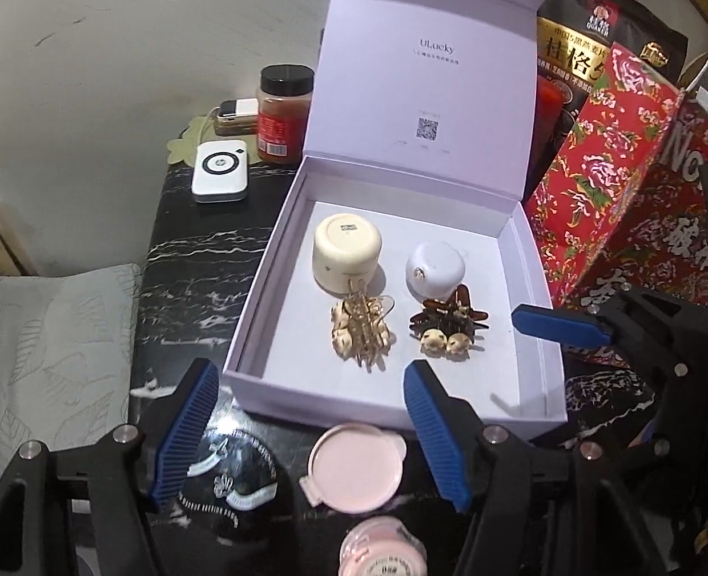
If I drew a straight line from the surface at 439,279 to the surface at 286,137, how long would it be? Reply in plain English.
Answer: Close to 23 cm.
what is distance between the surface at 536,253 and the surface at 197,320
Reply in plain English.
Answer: approx 29 cm
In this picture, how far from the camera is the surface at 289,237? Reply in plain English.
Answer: Depth: 29 cm.
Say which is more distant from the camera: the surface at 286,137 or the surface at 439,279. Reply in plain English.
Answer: I think the surface at 286,137.
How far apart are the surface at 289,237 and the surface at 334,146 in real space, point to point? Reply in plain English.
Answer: My estimate is 10 cm.
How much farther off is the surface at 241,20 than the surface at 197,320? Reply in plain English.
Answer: It's 8 cm deeper.
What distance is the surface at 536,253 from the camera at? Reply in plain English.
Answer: It's 28 cm away.
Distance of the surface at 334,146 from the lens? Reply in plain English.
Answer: Roughly 31 cm.
